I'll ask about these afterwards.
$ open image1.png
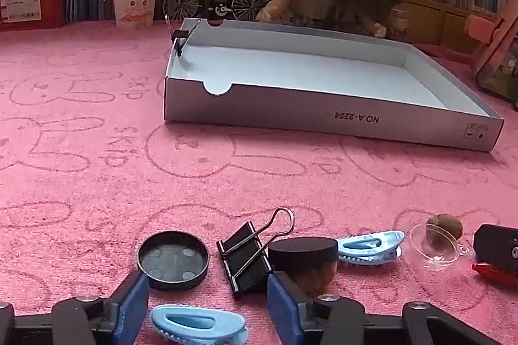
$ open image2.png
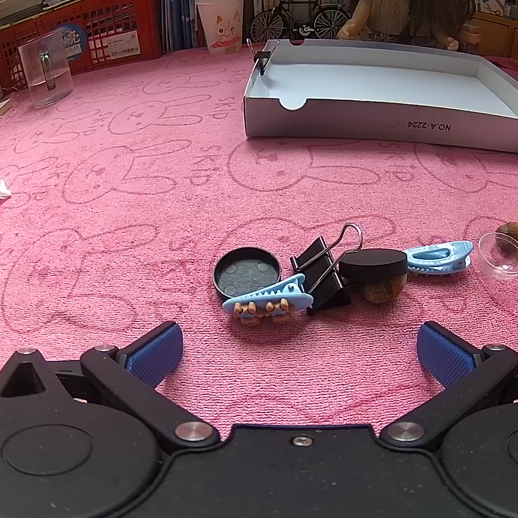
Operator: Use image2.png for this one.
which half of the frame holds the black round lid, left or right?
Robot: right
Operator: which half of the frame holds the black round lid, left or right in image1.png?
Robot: left
